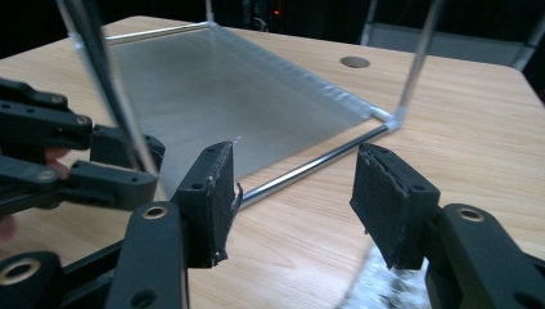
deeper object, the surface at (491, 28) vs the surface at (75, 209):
the surface at (491, 28)
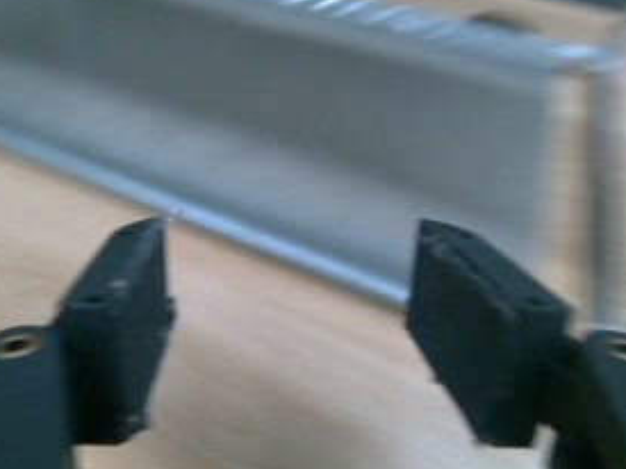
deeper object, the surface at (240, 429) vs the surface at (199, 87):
the surface at (199, 87)
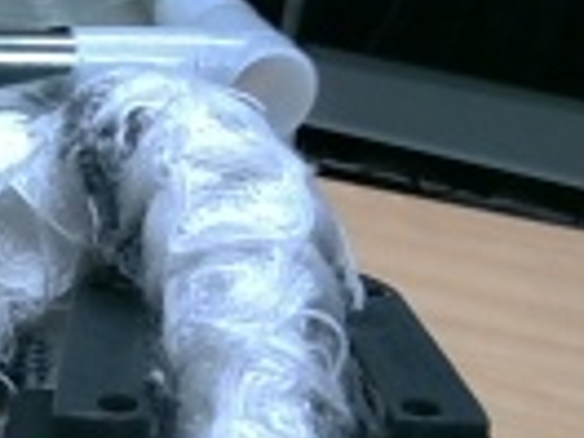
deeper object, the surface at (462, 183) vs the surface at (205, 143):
the surface at (462, 183)
